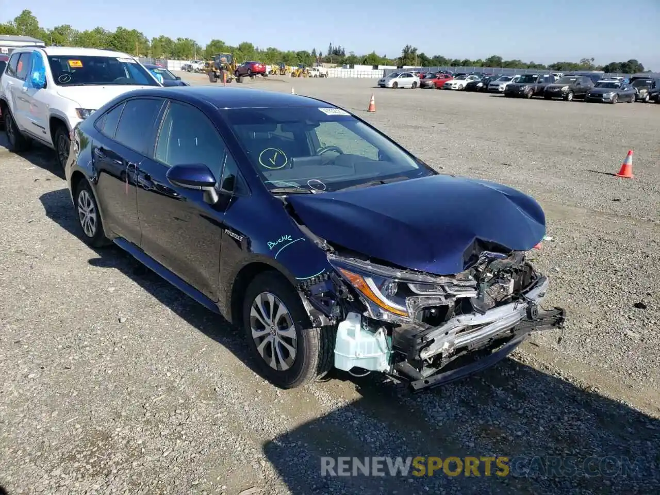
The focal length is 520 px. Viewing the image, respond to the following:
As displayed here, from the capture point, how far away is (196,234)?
369 cm

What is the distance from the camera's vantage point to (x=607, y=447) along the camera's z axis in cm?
291

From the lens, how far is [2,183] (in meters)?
8.16

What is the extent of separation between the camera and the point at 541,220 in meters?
3.57

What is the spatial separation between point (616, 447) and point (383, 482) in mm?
1346

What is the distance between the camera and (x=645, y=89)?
34.3m

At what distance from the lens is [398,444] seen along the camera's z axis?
9.50 feet

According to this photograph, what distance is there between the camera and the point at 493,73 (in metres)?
74.1

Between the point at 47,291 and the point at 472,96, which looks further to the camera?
the point at 472,96

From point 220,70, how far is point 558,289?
40.8 meters

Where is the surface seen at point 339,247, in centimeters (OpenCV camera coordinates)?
(5, 0, 293)

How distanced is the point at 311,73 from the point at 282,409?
255ft

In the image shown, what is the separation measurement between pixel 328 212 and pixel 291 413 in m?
1.22

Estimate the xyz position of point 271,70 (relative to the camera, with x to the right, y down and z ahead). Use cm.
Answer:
(-722, -2185, 6462)

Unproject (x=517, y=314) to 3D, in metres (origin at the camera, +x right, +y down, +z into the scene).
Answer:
(1.16, 0.41, 3.23)

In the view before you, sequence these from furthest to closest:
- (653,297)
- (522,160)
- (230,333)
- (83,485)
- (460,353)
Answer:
(522,160) → (653,297) → (230,333) → (460,353) → (83,485)

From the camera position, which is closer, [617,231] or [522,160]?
[617,231]

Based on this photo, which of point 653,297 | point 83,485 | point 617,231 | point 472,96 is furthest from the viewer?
point 472,96

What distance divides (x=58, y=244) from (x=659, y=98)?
3913 cm

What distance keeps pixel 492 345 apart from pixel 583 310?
1.54 meters

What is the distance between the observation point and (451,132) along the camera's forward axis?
15711 mm

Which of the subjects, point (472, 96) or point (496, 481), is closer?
point (496, 481)

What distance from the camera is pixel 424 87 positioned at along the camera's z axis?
47.9 m
